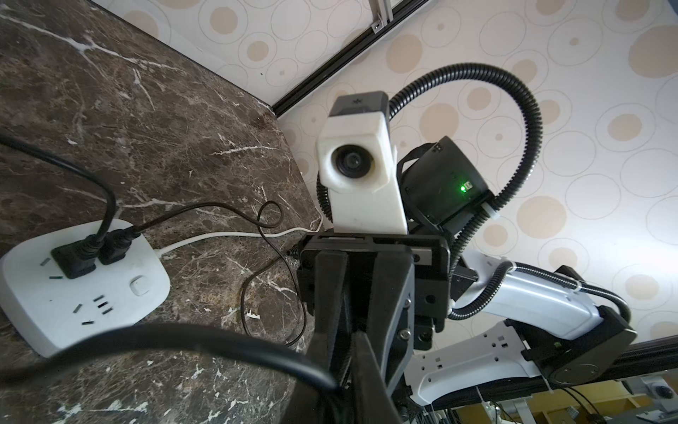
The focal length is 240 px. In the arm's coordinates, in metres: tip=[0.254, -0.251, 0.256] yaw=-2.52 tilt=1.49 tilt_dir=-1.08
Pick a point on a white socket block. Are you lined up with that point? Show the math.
White socket block: pixel (73, 298)
Going straight down, the gripper lands: below the image
Offset right in the image ≈ -0.060 m
Offset up in the image ≈ 0.071 m
Image right, in the arm's axes = (cos(yaw), sin(yaw)) = (cos(-2.52), sin(-2.52)) = (-0.813, -0.582)
Image up, in the arm's axes = (-sin(yaw), cos(yaw)) = (0.582, -0.813)
Move = offset right × image right + offset up × image up = -0.060 × (-0.813, -0.582) + 0.071 × (0.582, -0.813) = (0.090, -0.023) m
New position = tip + move = (0.254, -0.251) + (0.090, -0.023) = (0.344, -0.274) m
Length of the move = √(0.090² + (-0.023)²) = 0.093 m
Lined up (within 0.02 m)? 0.093 ≥ 0.02, so no
